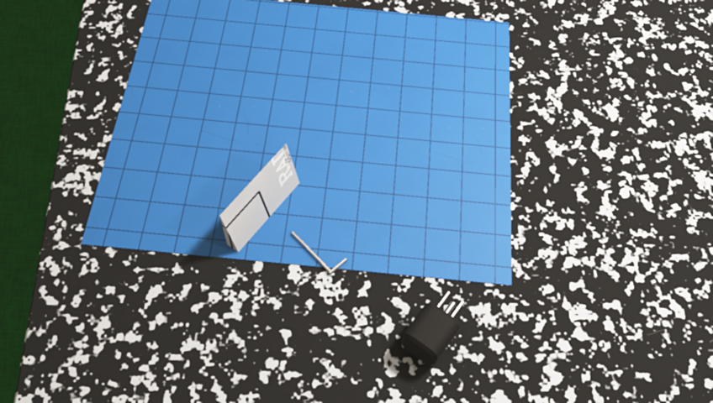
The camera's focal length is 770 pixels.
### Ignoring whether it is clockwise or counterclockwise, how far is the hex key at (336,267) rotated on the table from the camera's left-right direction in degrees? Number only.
47

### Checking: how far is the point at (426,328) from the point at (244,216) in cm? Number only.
17

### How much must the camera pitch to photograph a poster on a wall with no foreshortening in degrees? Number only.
61

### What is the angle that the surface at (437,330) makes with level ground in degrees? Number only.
1

